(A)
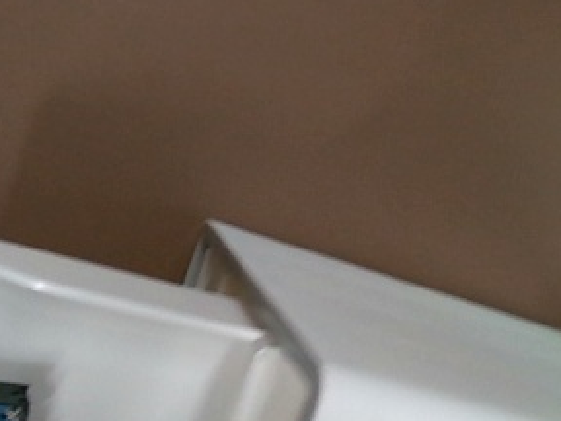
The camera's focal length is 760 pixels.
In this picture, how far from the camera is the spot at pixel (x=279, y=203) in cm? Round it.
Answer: 59 cm
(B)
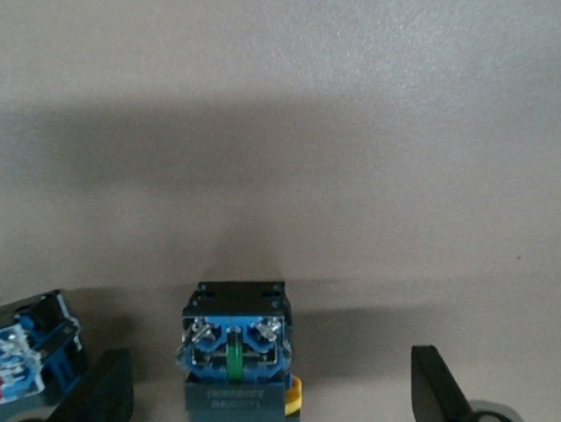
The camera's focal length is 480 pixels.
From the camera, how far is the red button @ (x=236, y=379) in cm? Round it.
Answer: 16 cm
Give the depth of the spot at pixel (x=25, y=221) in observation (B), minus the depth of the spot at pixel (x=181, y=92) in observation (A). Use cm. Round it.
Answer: -37 cm
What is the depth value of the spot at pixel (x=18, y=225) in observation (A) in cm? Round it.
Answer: 54 cm
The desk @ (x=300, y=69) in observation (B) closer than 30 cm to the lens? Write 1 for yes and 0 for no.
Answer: 1
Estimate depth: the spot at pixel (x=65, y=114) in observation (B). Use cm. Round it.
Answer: 17 cm
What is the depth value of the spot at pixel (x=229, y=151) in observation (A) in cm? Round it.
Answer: 56 cm
